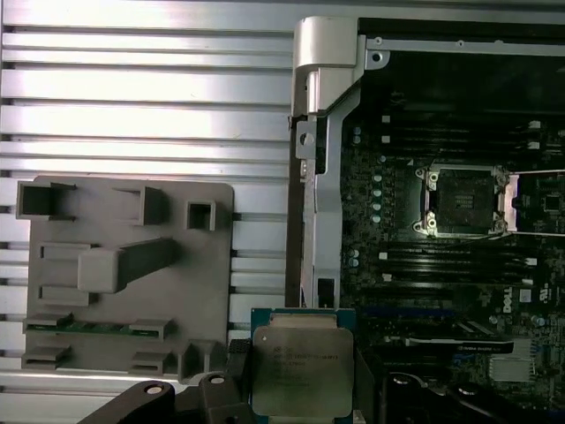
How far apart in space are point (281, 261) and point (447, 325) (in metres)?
0.172

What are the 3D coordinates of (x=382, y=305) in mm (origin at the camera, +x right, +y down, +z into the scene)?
(105, 92, 359)

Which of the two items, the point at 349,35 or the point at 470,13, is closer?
the point at 349,35

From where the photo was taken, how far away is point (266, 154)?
0.382 metres

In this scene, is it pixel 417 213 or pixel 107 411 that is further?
pixel 417 213

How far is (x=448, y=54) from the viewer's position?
8.40 inches

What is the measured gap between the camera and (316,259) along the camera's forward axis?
0.210 m

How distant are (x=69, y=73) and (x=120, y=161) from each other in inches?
4.46

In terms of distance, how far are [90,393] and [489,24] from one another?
0.490m

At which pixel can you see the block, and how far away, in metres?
(123, 273), 0.245 metres

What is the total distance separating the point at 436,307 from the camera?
0.360m

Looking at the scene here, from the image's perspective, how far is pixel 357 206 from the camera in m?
0.359

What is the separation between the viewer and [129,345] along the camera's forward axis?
376 millimetres

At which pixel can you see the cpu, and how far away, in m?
(303,371), 0.147 m

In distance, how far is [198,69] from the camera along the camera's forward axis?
382 millimetres

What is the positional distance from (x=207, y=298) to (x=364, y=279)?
167 millimetres

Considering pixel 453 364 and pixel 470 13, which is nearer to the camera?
pixel 453 364

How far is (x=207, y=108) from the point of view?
382 mm

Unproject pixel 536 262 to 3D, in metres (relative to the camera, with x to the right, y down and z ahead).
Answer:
(0.251, 0.046, 0.340)
